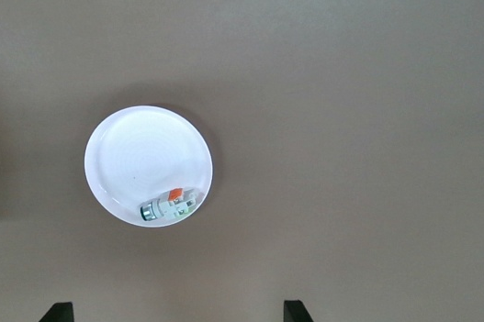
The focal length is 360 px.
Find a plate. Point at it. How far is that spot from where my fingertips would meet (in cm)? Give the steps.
Where the fingertips would meet: pixel (178, 306), depth ~ 16.4 cm
Plate: pixel (146, 152), depth ~ 51.2 cm
Forward = object depth - fingertip depth = 51.2 - 16.4 = 34.8 cm
Right of the fingertips ~ -7.0 cm
Down from the fingertips ~ -9.5 cm
Straight-line distance = sqrt(forward**2 + right**2 + down**2) = sqrt(34.8**2 + (-7.0)**2 + (-9.5)**2) = 36.7 cm
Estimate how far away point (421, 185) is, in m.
0.514
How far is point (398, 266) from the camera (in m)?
0.566
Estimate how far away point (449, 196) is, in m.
0.518
